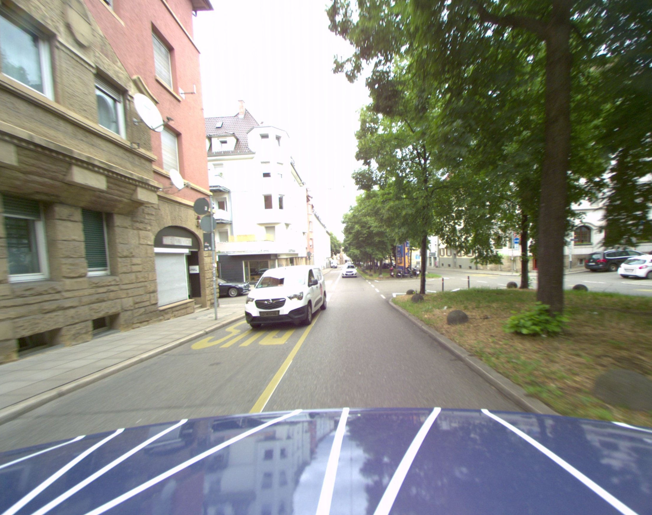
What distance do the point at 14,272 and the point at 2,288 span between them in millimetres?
1035

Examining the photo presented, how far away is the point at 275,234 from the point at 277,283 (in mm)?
19547

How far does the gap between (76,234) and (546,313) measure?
33.0 ft

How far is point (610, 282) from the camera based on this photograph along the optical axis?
1626 cm

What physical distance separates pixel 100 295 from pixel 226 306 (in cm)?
848

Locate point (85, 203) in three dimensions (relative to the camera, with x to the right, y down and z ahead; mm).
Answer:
(-5668, -1245, 7011)

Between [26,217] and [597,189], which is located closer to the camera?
[26,217]

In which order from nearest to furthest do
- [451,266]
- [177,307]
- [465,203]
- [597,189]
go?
1. [597,189]
2. [465,203]
3. [177,307]
4. [451,266]

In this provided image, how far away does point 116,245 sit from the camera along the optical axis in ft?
26.3

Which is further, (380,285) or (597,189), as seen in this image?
(380,285)

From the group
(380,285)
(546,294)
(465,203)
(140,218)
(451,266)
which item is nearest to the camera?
(546,294)

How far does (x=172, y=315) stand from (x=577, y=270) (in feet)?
104

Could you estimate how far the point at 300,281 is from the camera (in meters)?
9.34

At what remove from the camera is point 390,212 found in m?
10.6

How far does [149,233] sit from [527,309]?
38.9 ft

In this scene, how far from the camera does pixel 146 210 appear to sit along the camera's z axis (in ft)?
30.5

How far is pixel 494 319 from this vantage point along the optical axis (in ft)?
21.1

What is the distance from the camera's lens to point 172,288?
10.6 m

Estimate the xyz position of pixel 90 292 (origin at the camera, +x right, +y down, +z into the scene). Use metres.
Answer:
(-5.78, 0.89, 7.14)

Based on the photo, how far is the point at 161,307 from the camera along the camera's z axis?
995 centimetres

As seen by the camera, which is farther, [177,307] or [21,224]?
[177,307]

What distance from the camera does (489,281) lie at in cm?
2008

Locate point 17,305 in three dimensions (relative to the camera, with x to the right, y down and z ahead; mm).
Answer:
(-5902, 945, 5668)
